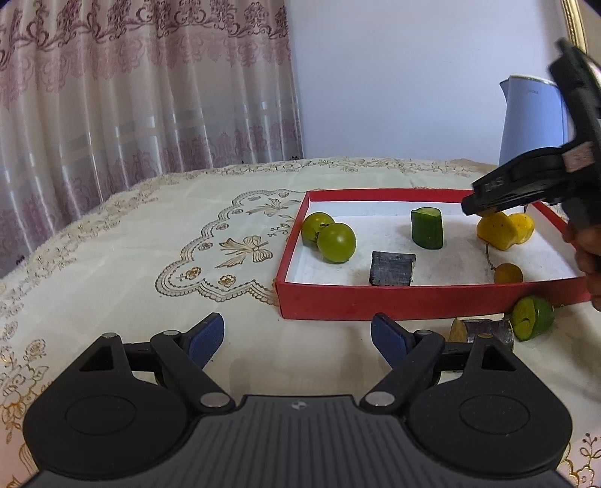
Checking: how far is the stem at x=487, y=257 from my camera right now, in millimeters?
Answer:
236mm
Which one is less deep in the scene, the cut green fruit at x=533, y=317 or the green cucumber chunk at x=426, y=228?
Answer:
the cut green fruit
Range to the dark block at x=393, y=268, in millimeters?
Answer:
187mm
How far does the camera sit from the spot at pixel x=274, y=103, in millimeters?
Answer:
1191mm
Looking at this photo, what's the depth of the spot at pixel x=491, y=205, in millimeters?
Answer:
169mm
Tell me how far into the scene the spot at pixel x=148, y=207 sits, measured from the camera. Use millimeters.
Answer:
477mm
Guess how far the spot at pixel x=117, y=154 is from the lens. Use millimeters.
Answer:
742mm
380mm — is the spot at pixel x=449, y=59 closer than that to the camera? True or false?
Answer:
false
